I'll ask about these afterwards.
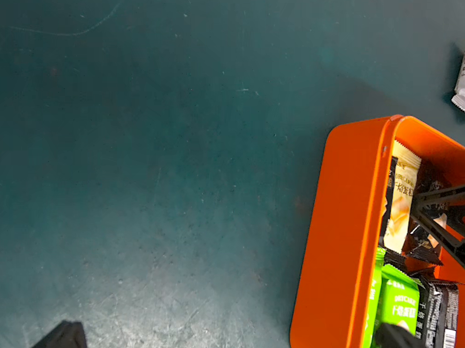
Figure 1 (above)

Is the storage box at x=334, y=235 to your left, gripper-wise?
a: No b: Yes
a

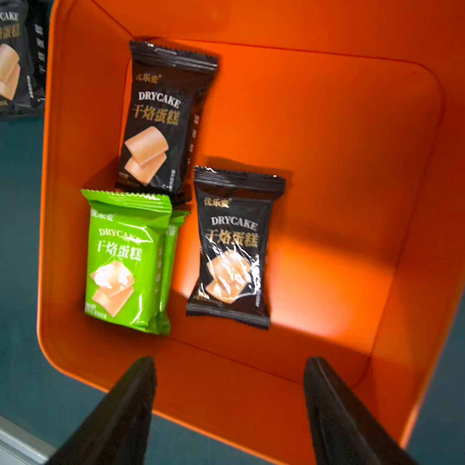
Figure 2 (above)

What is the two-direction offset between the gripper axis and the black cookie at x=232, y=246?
right by 0.7 cm and up by 1.0 cm

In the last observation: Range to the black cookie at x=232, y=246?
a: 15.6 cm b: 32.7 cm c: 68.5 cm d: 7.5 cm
a

